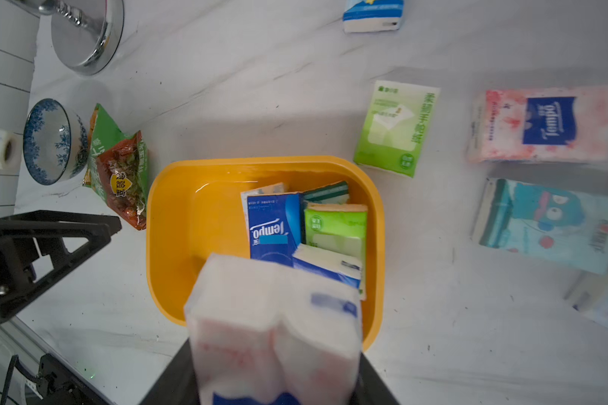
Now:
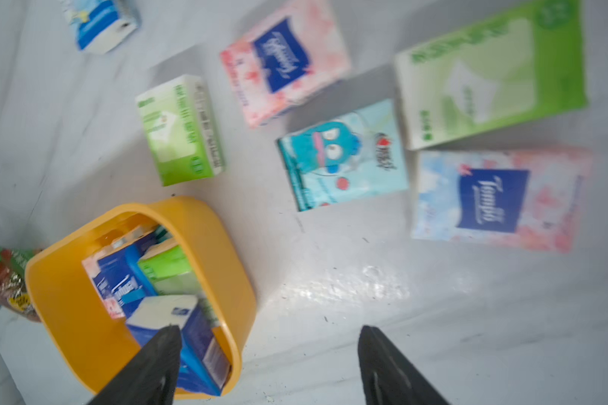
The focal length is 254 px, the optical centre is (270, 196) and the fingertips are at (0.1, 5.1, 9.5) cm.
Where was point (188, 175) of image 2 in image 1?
[390, 165]
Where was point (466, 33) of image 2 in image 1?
out of view
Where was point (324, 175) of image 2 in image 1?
[533, 228]
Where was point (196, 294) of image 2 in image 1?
[357, 263]
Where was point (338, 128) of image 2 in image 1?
[570, 198]
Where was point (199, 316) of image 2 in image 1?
[359, 280]
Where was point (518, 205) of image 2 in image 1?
out of view
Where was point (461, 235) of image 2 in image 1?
out of view
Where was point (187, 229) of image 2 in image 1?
[380, 206]
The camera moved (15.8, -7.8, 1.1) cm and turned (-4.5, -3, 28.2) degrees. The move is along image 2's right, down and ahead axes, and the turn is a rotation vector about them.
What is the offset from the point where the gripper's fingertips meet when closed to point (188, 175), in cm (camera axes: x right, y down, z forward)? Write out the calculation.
Match in image 1: (390, 165)
Lens distortion: small
Without the rotation = (390, 165) rotated by (4.5, 3, -28.2) degrees = (373, 85)
Disparity in x = 373 - 188 = 185 px
Pixels from centre = 373 - 270 = 103 px
Depth = (focal length · move right - pixels from centre · move ahead) / disparity = (254 · 15.8 - 103 · 1.1) / 185 = (4013.2 - 113.3) / 185 = 3899.9 / 185 = 21.1 cm
Right of the camera = (x - centre x) · depth / focal length = (188 - 270) · 21.1 / 254 = -6.8 cm
Down from the camera = (y - centre y) · depth / focal length = (175 - 196) · 21.1 / 254 = -1.7 cm
Offset = (right, down, depth) - fingertips = (-6.8, -1.7, 21.1) - (0.1, 5.1, 9.5) = (-6.9, -6.8, 11.6) cm
Between the fingers? no
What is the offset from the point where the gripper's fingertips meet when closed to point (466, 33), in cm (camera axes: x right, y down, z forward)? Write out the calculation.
Match in image 1: out of view, so can't triangulate
Estimated depth ≈ 12.7 cm
Right of the camera ≈ 9.8 cm
Down from the camera ≈ -7.6 cm
Offset = (right, down, depth) - fingertips = (9.8, -7.6, 12.7) - (0.1, 5.1, 9.5) = (9.7, -12.7, 3.2) cm
Between the fingers? no
